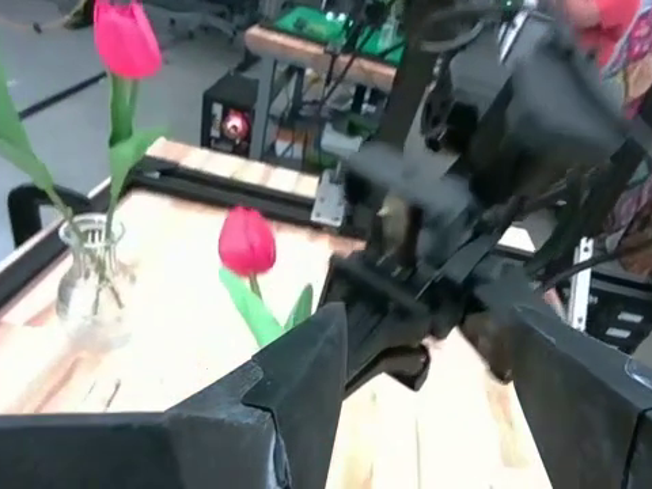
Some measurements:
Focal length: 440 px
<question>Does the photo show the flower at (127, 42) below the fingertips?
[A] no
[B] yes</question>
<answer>[A] no</answer>
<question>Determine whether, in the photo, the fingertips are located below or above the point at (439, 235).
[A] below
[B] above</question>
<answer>[A] below</answer>
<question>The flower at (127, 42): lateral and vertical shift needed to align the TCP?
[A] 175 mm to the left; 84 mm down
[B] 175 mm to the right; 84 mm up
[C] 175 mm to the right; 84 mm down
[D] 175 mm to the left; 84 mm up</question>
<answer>[D] 175 mm to the left; 84 mm up</answer>
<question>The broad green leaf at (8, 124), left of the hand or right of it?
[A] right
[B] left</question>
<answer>[B] left</answer>
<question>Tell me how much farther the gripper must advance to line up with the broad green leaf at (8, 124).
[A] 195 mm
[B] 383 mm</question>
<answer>[A] 195 mm</answer>
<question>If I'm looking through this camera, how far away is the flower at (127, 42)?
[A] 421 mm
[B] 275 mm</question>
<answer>[B] 275 mm</answer>
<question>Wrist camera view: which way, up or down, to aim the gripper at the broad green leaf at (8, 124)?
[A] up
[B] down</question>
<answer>[A] up</answer>
